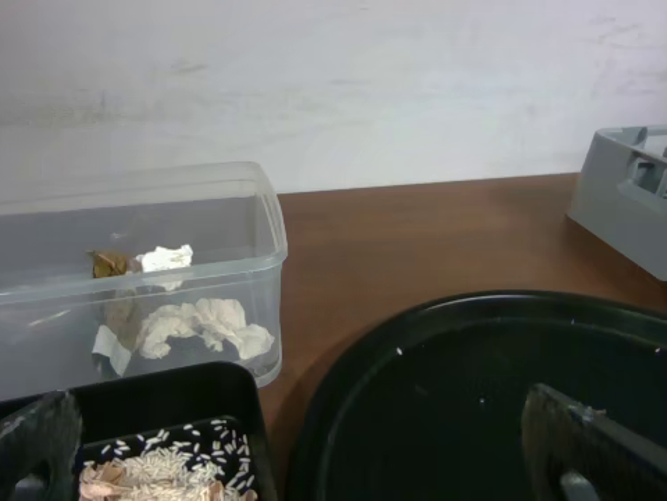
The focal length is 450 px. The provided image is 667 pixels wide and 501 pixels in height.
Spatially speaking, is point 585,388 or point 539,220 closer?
point 585,388

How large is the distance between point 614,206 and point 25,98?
0.669m

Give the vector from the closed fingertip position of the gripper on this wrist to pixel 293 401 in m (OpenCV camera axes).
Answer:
(-0.021, 0.071, 0.217)

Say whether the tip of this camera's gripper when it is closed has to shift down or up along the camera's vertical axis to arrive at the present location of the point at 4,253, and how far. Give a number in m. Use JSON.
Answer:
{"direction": "up", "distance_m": 0.031}

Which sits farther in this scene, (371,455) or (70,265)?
(70,265)

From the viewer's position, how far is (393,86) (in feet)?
1.914

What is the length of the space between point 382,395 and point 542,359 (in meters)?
0.129

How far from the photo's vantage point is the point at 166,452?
269 mm

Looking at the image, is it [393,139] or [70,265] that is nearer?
[70,265]

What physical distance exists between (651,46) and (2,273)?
2.739 feet

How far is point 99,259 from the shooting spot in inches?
16.28

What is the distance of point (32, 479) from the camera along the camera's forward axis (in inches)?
3.05

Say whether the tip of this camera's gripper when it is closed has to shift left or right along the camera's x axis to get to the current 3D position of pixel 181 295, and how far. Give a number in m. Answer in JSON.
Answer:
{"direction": "left", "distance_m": 0.087}

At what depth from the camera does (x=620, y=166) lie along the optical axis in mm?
495

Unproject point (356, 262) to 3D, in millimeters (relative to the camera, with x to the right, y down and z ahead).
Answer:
(23, 12, 472)

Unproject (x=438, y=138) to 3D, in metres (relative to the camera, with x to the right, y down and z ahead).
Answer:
(0.143, -0.154, 0.631)

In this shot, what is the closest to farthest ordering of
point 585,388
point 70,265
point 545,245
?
point 585,388 < point 70,265 < point 545,245

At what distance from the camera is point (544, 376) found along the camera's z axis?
0.334 metres

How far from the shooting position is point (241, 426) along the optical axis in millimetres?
290

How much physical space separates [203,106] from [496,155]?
0.413m

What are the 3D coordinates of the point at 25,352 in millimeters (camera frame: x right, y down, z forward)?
(-194, 65, 271)

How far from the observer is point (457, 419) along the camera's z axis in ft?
0.981

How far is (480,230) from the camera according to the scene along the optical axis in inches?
21.18

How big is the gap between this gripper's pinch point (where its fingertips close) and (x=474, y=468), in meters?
0.217

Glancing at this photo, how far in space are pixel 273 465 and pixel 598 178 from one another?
48.2 centimetres

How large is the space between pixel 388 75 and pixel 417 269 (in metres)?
0.265

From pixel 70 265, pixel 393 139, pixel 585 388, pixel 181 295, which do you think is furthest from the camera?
pixel 393 139
